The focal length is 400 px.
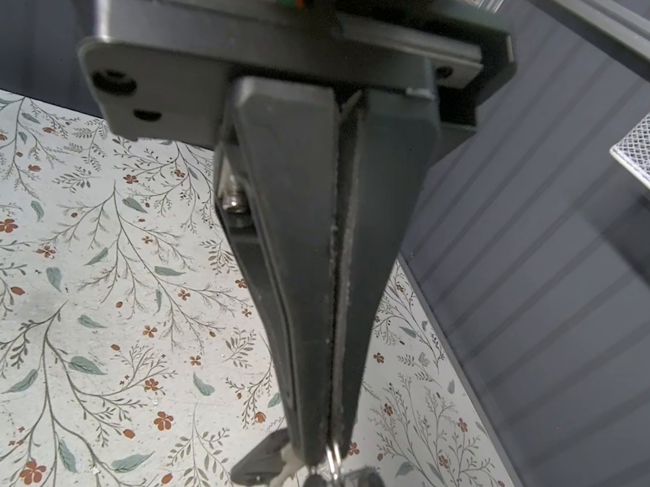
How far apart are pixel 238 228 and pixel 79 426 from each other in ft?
1.016

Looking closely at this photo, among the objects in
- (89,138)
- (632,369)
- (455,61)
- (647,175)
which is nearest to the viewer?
(455,61)

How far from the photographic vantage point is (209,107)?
0.296 ft

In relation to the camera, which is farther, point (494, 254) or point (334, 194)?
point (494, 254)

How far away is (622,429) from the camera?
447 mm

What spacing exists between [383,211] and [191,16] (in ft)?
0.164

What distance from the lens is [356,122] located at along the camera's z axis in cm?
8.6

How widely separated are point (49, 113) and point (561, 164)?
0.726 metres

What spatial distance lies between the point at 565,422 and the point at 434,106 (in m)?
0.570

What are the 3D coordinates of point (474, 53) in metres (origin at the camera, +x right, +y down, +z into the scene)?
(0.040, -0.046, 0.105)

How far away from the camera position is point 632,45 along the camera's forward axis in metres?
0.492

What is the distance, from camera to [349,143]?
89mm

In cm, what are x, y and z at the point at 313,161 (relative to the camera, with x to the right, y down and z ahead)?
(-0.2, -1.5, 8.2)

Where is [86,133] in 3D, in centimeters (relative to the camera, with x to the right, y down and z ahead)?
(-33.4, -14.3, 59.0)

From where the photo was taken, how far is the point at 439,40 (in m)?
0.100

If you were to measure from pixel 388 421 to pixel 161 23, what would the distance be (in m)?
0.487

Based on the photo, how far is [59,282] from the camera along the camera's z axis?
1.353 ft

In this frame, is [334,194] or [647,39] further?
[647,39]

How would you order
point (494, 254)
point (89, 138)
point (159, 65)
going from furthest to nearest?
point (494, 254) > point (89, 138) > point (159, 65)

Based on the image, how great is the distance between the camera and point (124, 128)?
109mm

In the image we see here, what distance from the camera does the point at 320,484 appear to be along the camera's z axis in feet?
0.274

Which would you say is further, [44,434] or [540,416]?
[540,416]

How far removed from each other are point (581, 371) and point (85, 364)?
1.885ft
